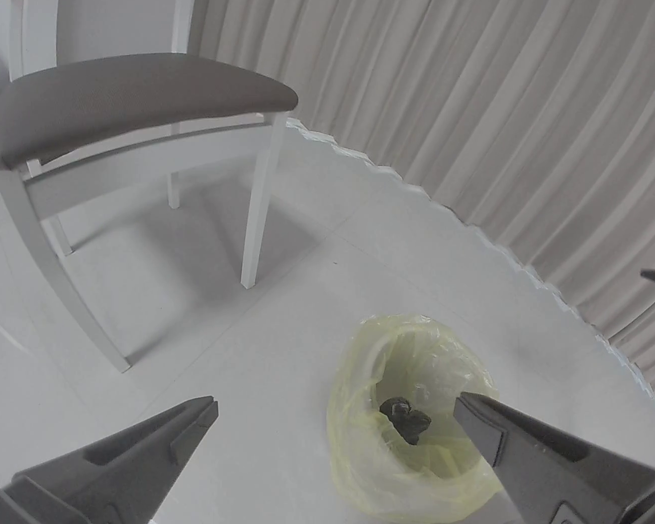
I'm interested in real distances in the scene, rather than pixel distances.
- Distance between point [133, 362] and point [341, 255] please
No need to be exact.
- I get 62 centimetres.
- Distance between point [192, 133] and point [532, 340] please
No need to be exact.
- I get 121 centimetres.
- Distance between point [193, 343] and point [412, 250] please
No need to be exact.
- I get 80 centimetres.
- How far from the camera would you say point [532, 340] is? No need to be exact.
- 84 centimetres from the camera.
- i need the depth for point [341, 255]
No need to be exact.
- About 81 centimetres.
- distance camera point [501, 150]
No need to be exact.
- Maybe 102 centimetres.
